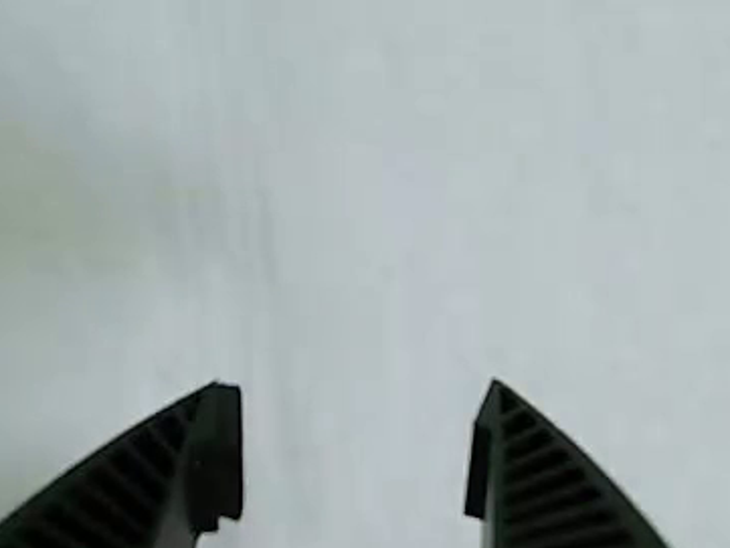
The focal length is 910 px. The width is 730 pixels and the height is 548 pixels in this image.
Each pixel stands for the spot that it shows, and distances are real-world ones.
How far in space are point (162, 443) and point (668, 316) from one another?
11.7 centimetres

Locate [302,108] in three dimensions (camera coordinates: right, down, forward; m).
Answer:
(-0.013, -0.034, 0.187)

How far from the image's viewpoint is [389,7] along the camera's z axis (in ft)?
0.605

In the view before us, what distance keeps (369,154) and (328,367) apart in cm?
4.5

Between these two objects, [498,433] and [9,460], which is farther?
[9,460]

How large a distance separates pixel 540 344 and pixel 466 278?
0.068ft

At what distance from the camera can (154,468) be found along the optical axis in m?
0.111

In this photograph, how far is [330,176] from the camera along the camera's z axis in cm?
18.8

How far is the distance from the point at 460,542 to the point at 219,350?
6.6 cm

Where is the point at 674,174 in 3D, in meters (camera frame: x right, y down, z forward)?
(0.061, -0.020, 0.188)

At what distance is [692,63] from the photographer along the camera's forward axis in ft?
0.608

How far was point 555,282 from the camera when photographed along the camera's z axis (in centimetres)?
19.1

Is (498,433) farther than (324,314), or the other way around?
(324,314)

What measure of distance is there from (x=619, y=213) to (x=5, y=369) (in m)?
0.134

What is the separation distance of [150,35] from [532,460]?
12.0 cm

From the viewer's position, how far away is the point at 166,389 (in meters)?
0.194

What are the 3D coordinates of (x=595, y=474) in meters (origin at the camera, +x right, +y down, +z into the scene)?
(0.027, 0.024, 0.111)

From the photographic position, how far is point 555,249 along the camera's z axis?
0.624 feet

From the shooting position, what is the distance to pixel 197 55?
185 millimetres

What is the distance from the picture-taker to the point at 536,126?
187mm

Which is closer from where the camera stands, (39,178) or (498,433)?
(498,433)
